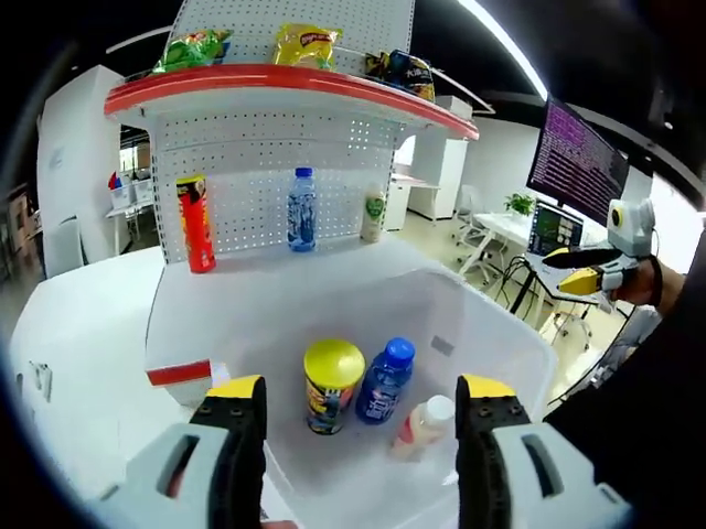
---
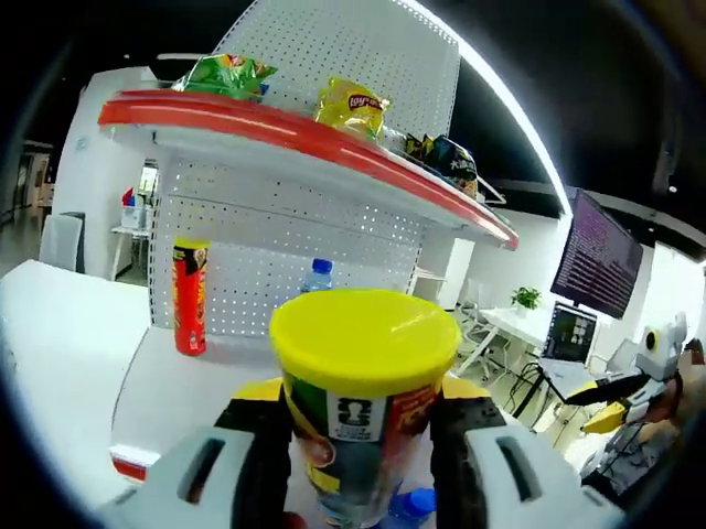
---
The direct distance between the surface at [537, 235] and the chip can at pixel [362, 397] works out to 511.1 centimeters.
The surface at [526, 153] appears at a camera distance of 248.7 centimeters.
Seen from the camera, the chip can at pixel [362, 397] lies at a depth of 5.5 centimeters.
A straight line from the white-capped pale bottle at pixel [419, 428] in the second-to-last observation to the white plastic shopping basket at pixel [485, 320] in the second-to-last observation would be 21.9 centimeters long.
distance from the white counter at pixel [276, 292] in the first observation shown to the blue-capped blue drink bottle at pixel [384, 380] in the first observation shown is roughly 25.5 centimeters
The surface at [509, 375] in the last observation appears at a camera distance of 219.3 centimeters.
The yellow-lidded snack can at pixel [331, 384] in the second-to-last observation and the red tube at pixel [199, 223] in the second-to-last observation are 39.9 centimeters apart.
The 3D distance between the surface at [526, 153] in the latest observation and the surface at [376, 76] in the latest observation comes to 338.6 centimeters.
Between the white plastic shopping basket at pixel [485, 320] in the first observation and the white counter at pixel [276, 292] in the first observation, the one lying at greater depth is the white counter.
